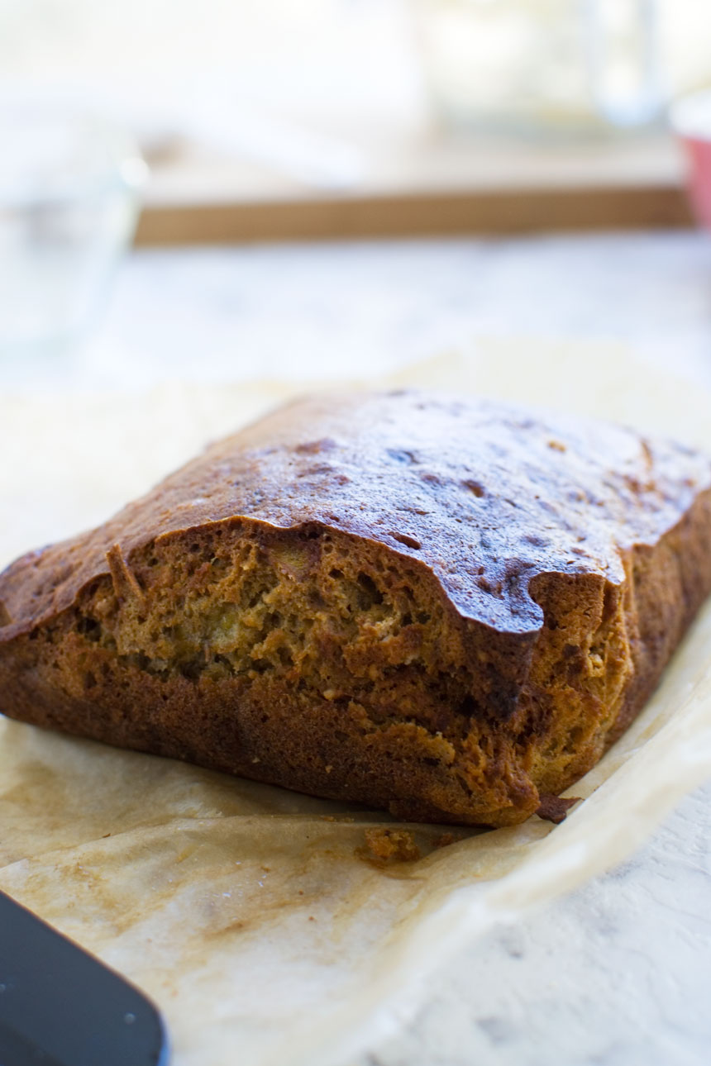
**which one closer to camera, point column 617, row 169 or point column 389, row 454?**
Point column 389, row 454

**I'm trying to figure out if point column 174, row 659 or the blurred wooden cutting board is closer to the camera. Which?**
Point column 174, row 659

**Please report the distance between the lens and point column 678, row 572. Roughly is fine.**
About 59 cm

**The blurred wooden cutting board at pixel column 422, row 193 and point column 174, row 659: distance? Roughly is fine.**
About 50 cm

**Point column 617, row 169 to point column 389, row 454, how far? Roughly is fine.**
About 48 cm

